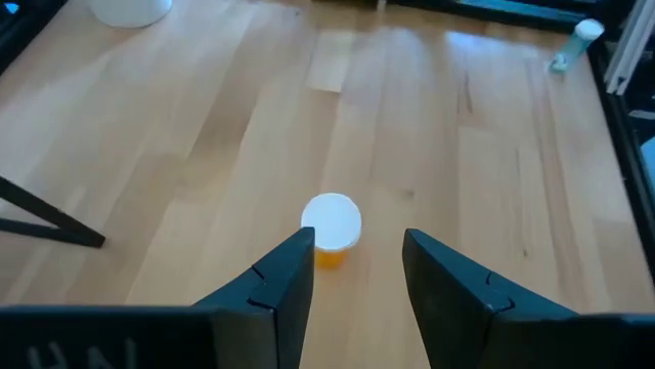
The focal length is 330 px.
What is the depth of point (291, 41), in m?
0.441
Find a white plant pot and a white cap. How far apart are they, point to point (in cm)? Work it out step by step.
White plant pot: pixel (119, 16), depth ≈ 41.7 cm
White cap: pixel (331, 213), depth ≈ 25.4 cm
Gap across the image ≈ 35.9 cm
Depth gap = 41.7 - 25.4 = 16.3 cm
Total distance = √(gap across the image² + depth gap²) = √(35.9² + 16.3²) = 39.4 cm
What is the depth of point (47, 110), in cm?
36.2
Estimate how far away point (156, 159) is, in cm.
34.3
